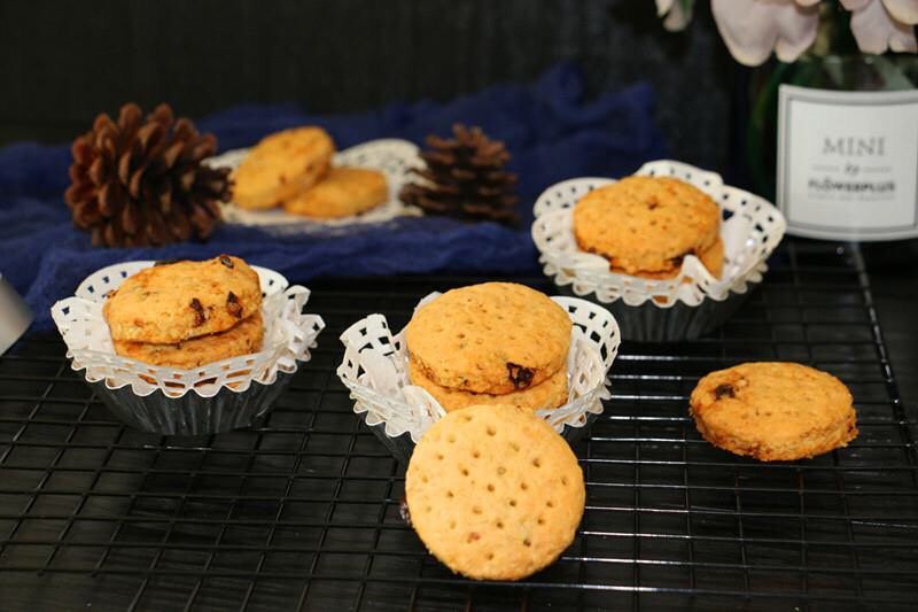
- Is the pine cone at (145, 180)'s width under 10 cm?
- yes
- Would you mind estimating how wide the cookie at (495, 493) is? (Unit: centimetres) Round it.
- The real width of the cookie at (495, 493) is roughly 6 cm.
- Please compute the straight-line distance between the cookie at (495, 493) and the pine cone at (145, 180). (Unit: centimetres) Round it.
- As the crow flies, the cookie at (495, 493) to the pine cone at (145, 180) is 27 cm.
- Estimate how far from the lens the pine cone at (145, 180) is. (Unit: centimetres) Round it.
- Seen from the camera, the pine cone at (145, 180) lies at a depth of 82 cm.
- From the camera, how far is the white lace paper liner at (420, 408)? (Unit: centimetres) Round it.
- Seen from the camera, the white lace paper liner at (420, 408) lies at a depth of 67 cm.
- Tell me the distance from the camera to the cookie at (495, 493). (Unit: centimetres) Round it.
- From the look of it, the cookie at (495, 493) is 62 cm from the camera.
